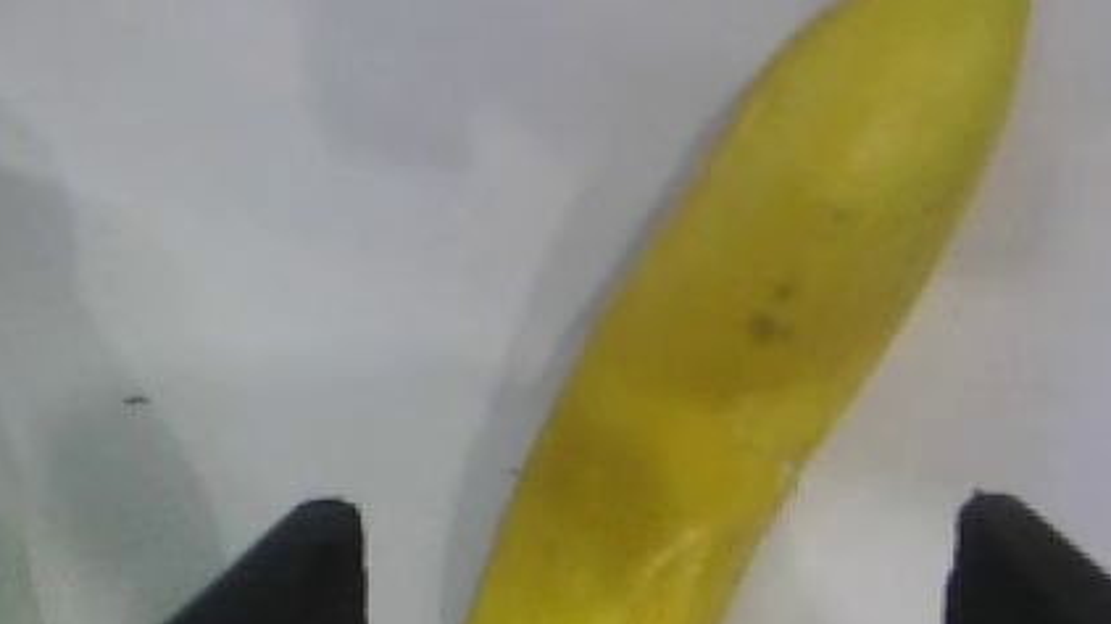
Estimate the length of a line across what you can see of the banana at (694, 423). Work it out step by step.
True size ≈ 3.1 cm
Opposite edges: (571, 372), (804, 470)
Apparent size = √((804 - 571)² + (470 - 372)²) = 253 px
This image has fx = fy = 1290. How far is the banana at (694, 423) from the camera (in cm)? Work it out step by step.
Distance from the camera = focal length × true size / apparent size = 1290 × 3.1 / 253 = 15.8 cm
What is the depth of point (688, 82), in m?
0.19
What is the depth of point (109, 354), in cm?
22.7
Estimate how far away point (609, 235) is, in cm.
19.7
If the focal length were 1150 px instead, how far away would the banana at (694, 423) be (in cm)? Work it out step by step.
Distance from the camera = focal length × true size / apparent size = 1150 × 3.1 / 253 = 14.1 cm
